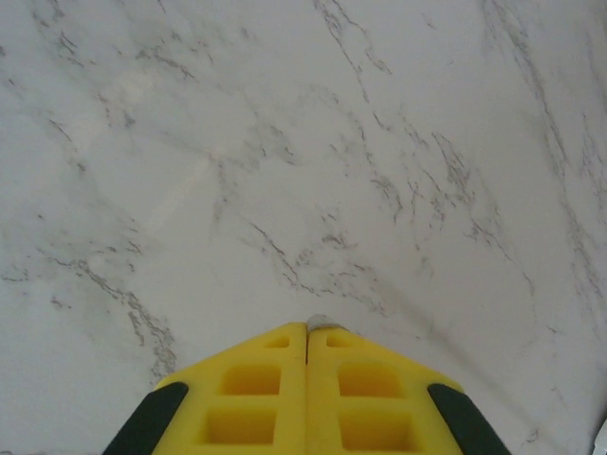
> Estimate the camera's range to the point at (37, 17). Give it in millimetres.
123
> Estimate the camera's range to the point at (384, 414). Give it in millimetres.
59
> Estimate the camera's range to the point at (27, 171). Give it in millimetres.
118
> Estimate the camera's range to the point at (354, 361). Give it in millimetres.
72
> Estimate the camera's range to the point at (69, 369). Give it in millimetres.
120
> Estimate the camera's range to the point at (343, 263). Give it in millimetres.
176
